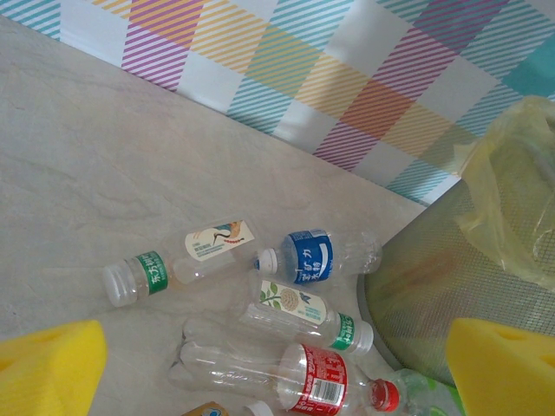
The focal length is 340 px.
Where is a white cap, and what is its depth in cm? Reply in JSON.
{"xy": [120, 285], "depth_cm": 29.6}
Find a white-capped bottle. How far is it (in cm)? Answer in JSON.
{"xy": [309, 256], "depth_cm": 40.2}
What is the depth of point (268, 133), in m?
0.60
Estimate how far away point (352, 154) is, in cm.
63.3
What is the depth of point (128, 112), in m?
0.48
